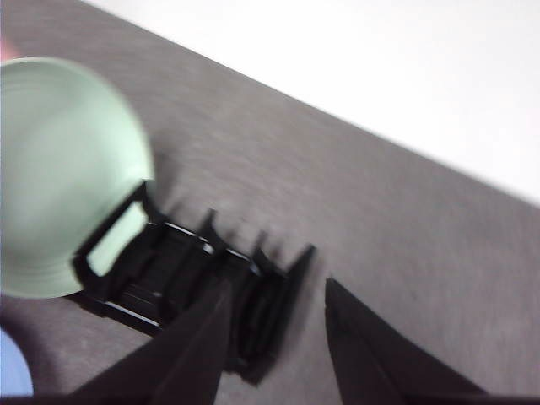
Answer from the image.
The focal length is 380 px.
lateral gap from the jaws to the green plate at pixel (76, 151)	19.5cm left.
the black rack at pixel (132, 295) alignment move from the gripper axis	13.9cm left; 14.4cm down.
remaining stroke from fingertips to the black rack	20.4cm.
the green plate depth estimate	37.1cm.
